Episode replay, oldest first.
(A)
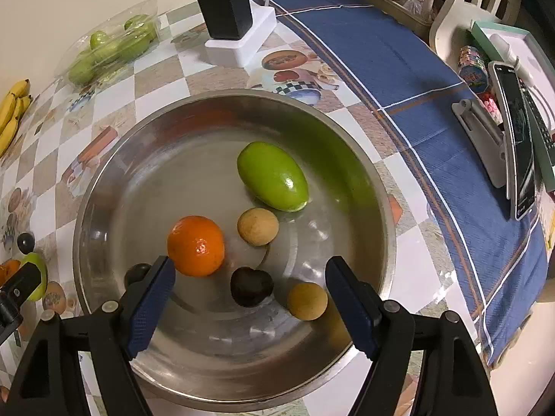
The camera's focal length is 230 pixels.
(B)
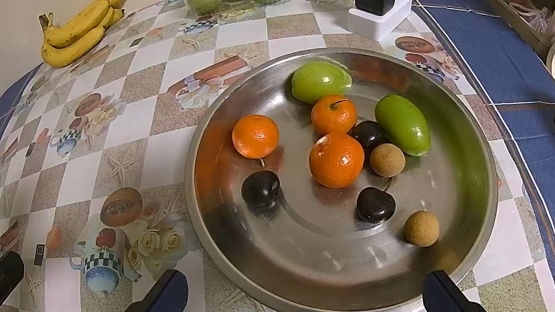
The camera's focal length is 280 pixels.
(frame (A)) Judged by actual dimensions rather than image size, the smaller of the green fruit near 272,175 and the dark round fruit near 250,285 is the dark round fruit.
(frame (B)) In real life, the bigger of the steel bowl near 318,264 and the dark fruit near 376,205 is the steel bowl.
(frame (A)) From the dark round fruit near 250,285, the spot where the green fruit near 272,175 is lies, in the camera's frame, 0.013 m right, 0.067 m up and 0.012 m forward.
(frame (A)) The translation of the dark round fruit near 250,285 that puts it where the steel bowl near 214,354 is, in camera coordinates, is 0.025 m left, 0.058 m down and 0.004 m forward.
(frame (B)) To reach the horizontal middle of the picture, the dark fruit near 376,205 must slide left.
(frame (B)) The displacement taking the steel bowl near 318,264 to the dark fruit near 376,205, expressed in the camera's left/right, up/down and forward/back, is 0.038 m right, 0.041 m up and 0.006 m back.
